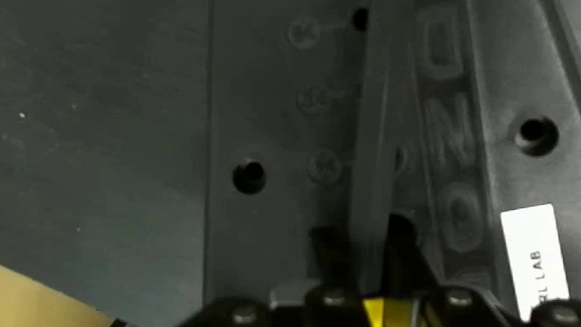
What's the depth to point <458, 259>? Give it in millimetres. Depth: 182mm.
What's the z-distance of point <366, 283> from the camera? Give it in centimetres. The camera is 15.7cm from point <366, 283>.
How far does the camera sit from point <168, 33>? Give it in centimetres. Depth: 20.9cm.
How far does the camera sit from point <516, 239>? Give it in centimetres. Close to 18.4cm.
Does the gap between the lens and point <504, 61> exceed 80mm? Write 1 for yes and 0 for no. 1
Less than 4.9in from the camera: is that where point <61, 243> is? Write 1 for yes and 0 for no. 0
